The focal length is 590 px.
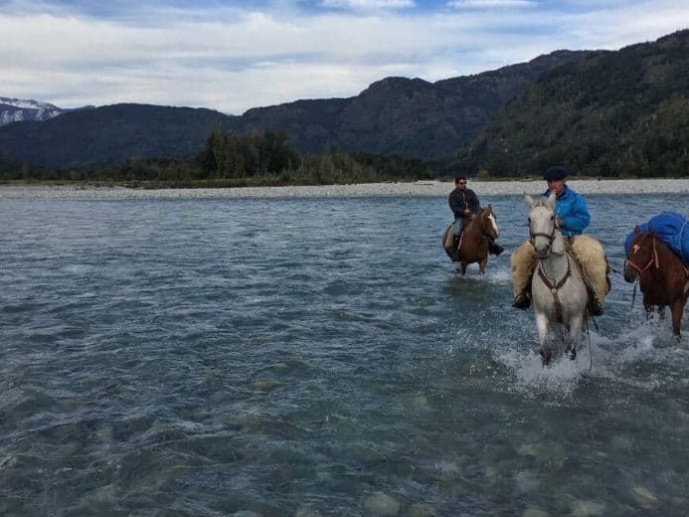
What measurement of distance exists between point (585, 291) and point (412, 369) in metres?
2.91

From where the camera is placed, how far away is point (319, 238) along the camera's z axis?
27.9 metres

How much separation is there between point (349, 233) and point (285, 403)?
22166 mm

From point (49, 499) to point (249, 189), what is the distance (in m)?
70.5

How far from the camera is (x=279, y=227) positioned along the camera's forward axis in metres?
33.4

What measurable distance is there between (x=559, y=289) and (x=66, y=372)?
775cm

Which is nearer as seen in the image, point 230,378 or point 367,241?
point 230,378

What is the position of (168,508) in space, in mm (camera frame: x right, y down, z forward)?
(-1677, 2386, 5699)

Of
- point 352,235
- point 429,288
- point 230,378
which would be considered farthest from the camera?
point 352,235

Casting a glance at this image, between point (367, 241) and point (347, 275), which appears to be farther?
point (367, 241)

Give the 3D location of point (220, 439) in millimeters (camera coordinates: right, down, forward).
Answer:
(-1477, 2161, 7098)

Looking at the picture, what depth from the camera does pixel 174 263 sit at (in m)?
20.7

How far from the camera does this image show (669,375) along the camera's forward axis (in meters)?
8.82

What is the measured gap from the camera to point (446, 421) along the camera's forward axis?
7498 millimetres

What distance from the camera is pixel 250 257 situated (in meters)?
22.1

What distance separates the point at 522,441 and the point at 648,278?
16.5 feet

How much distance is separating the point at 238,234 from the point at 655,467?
2579 centimetres

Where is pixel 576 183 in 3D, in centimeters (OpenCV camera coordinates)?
(2770, -897, 7031)

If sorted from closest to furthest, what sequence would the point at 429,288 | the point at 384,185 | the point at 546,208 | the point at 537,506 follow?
the point at 537,506, the point at 546,208, the point at 429,288, the point at 384,185

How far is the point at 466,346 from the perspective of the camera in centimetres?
1064

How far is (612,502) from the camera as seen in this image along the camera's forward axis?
5.59 metres

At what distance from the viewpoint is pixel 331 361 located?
32.5 feet

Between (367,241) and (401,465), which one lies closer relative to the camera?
(401,465)
